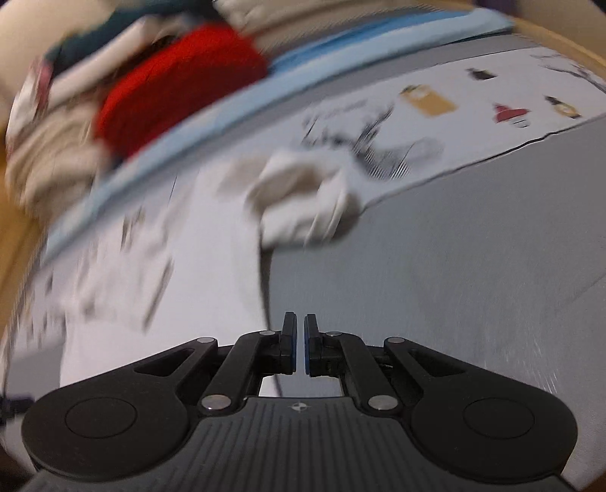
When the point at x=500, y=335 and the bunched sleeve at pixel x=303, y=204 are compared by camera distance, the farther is the bunched sleeve at pixel x=303, y=204.
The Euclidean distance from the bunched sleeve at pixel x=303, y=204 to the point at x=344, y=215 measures 5.0 cm.
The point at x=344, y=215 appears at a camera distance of 32.1 cm.
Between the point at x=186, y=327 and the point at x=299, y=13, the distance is 127.7 cm.
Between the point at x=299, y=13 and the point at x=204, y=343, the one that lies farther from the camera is the point at x=299, y=13.
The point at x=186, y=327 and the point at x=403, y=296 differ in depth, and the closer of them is the point at x=403, y=296.
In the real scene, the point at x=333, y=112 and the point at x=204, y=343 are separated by 48.3 cm, point to point.
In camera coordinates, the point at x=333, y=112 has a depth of 46.7 cm.
